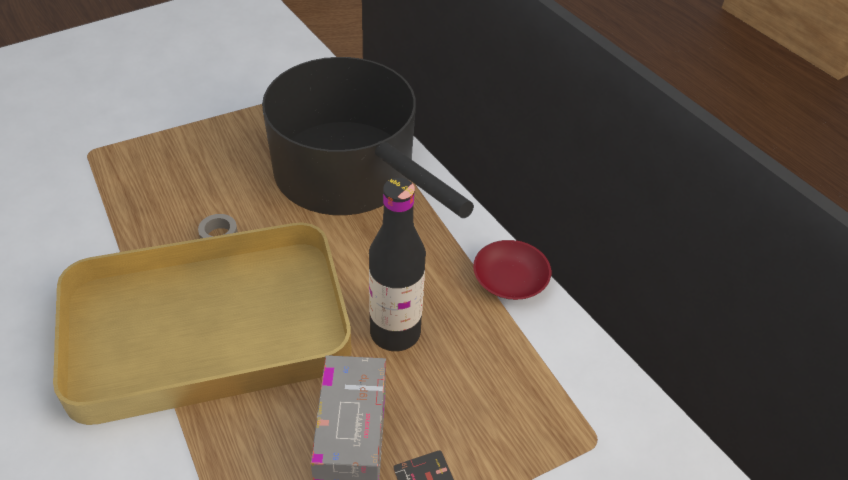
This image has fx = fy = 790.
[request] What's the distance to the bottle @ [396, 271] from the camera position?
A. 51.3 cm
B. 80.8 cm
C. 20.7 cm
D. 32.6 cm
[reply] B
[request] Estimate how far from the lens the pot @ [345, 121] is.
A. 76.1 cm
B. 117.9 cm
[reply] B
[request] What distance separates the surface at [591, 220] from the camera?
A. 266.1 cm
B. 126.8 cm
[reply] B
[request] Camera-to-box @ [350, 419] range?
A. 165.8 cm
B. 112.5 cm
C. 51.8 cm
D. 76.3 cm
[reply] D
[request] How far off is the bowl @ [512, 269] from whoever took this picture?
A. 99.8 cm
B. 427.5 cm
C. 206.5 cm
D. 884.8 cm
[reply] A
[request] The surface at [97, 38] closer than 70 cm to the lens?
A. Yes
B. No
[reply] B
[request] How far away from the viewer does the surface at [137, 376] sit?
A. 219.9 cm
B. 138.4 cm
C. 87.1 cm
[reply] C
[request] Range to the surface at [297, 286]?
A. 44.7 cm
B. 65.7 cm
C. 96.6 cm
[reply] C
